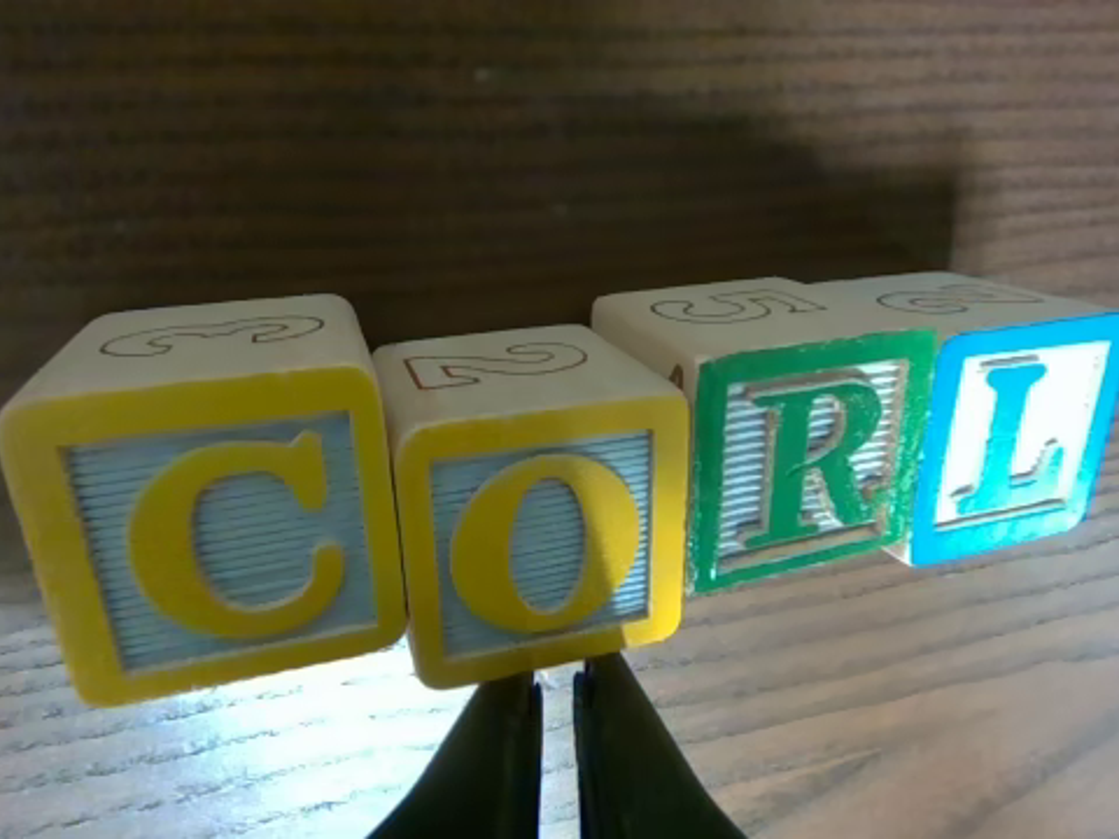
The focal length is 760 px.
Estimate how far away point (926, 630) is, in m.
0.145
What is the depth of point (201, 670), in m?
0.069
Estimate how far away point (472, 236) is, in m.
0.093
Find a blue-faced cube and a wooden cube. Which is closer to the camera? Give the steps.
Blue-faced cube: pixel (1036, 348), depth ≈ 8.7 cm
Wooden cube: pixel (189, 434), depth ≈ 6.2 cm
Depths: 6.2 < 8.7
Answer: wooden cube
